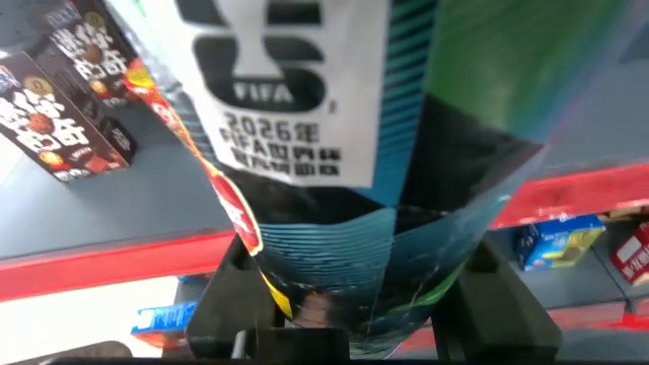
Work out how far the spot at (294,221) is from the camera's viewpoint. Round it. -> The camera sees the spot at (294,221) at a depth of 5 centimeters.
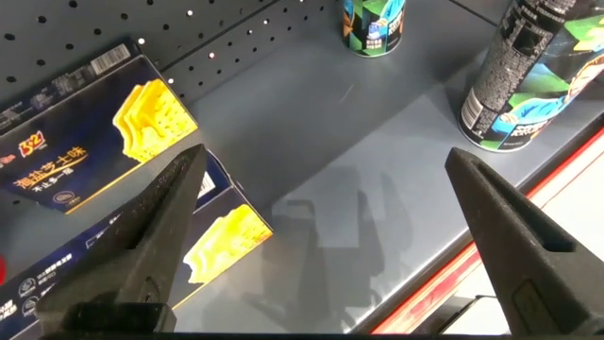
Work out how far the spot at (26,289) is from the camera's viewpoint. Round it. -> The camera sees the spot at (26,289) at a depth of 17 centimeters.
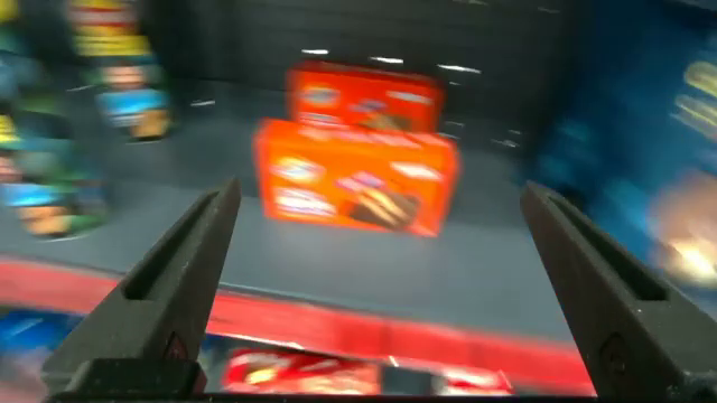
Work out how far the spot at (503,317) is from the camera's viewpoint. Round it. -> The camera sees the spot at (503,317) at a depth of 34 centimeters.
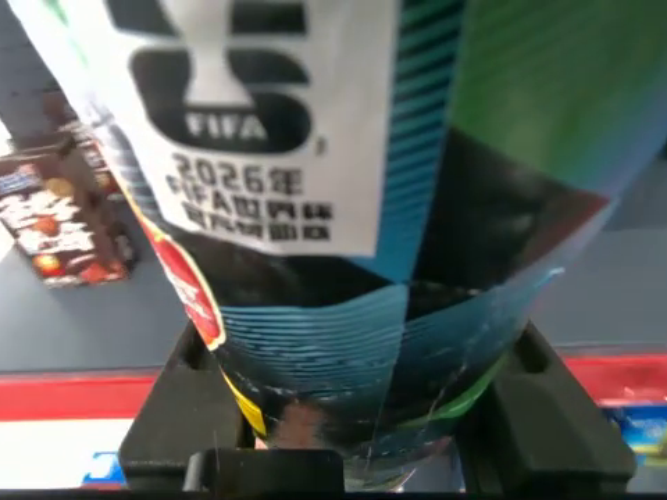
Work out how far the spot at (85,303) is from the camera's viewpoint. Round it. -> The camera sees the spot at (85,303) at a depth of 43 centimeters.
